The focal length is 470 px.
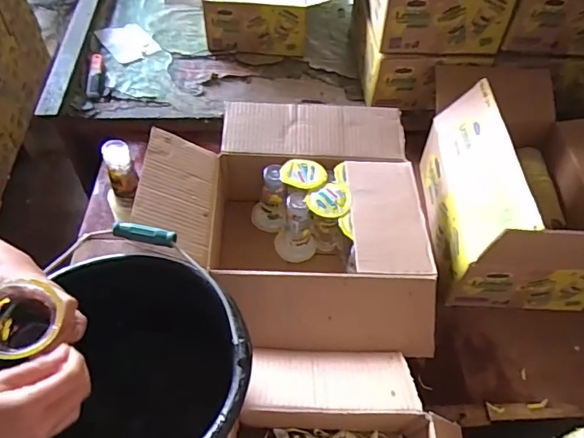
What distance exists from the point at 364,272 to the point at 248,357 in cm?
25.2

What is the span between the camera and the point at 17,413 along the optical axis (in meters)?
0.351

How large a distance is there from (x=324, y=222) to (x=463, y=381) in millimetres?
338

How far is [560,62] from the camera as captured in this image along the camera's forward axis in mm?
938

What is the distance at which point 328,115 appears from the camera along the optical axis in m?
0.873

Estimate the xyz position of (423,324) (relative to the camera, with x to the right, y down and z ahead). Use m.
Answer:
(0.191, 0.153, 0.684)

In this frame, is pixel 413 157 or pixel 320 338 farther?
pixel 413 157

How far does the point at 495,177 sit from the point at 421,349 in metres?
0.287

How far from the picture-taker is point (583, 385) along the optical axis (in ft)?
2.408

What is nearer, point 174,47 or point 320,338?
point 320,338

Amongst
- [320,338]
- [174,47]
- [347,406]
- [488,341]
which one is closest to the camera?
[347,406]

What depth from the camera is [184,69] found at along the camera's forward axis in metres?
1.098

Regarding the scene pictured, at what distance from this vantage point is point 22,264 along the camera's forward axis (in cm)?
51.9

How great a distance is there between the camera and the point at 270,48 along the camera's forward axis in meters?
1.118

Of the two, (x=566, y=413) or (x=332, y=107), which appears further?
(x=332, y=107)

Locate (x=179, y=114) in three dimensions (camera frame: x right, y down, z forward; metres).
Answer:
(-0.241, -0.223, 1.009)

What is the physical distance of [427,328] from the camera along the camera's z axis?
68.6 centimetres

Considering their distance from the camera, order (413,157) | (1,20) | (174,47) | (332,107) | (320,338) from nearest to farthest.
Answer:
(320,338) → (332,107) → (413,157) → (174,47) → (1,20)

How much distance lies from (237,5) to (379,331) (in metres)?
0.764

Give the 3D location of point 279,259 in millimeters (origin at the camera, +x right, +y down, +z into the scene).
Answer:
(-23, 73, 850)

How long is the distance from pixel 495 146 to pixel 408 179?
0.146m

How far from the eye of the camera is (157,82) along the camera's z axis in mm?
1070

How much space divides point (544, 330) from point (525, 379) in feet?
0.322
